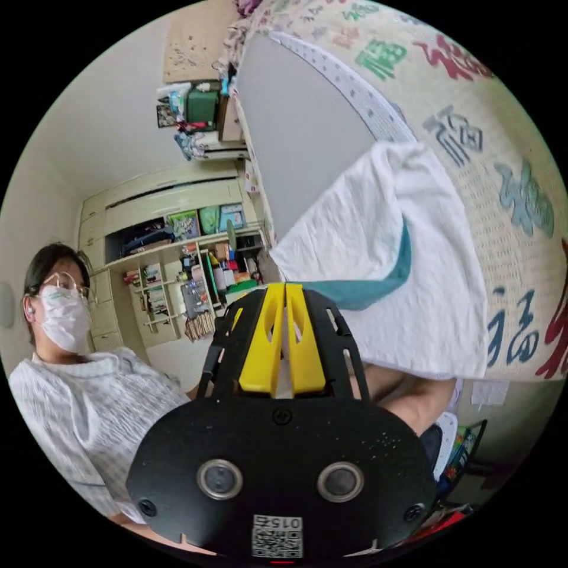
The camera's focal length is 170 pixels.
1. How far is the spot at x=157, y=270 to the spot at x=247, y=242, in metres? Digits only.
2.03
2. From the camera, how far is the spot at x=196, y=368, in metres? Digits only.
3.13
3. Estimate how far the spot at x=247, y=278 lies from the spot at x=223, y=271 in the physical scene. Report lengths in metres. Digits only.
0.48
4. How far from the camera would you say the spot at x=247, y=278 is, in metres? Digits only.
3.19
5. Report the point-to-point distance between the spot at x=176, y=219 and the spot at x=346, y=207. Report lengths in metres. Digits only.
3.26
6. the depth at the spot at x=157, y=270, in metres? Digits only.
2.84
7. Checking: how far is the spot at x=223, y=271 from my camera right now, in metres? Digits only.
3.08
